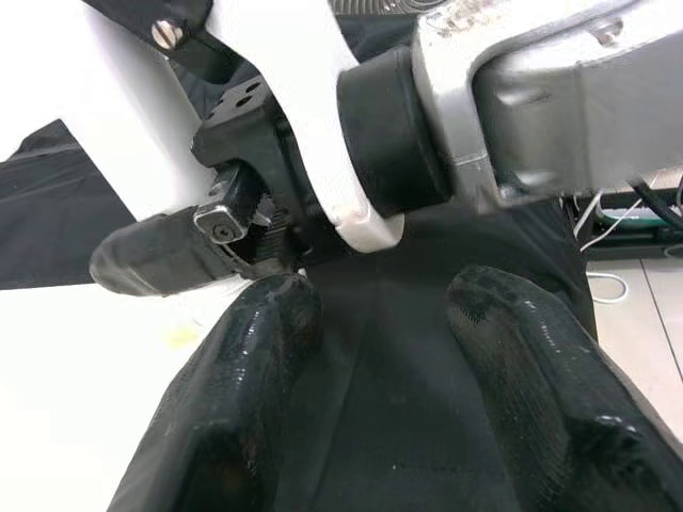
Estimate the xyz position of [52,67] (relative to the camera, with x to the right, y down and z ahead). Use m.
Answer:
(-0.083, -0.054, 0.124)

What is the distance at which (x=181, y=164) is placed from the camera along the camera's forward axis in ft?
0.438

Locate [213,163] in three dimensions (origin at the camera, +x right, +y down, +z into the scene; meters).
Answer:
(-0.037, -0.026, 0.123)

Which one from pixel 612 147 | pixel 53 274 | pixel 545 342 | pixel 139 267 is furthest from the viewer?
pixel 53 274

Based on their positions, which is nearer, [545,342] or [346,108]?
[545,342]

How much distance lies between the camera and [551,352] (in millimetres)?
62

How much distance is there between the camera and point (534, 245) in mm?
188

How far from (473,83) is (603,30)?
0.93 inches

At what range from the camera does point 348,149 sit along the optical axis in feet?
0.338

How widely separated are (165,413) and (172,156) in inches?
3.69

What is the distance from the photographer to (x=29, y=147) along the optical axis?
490mm

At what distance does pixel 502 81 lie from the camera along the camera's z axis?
88 mm

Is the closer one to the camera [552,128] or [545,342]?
[545,342]

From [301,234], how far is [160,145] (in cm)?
5.1

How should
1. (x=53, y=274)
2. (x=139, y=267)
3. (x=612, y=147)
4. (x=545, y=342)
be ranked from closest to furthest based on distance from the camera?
(x=545, y=342), (x=612, y=147), (x=139, y=267), (x=53, y=274)

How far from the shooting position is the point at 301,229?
123 mm

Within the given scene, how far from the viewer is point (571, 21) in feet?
0.258

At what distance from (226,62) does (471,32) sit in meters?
0.060

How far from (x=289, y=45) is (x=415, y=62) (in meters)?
0.029

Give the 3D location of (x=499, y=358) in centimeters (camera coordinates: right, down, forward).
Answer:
(2.6, 1.7, 7.4)

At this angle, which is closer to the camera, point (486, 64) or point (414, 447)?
point (486, 64)

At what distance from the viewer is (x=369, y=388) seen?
165 mm

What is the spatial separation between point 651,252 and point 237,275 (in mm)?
965
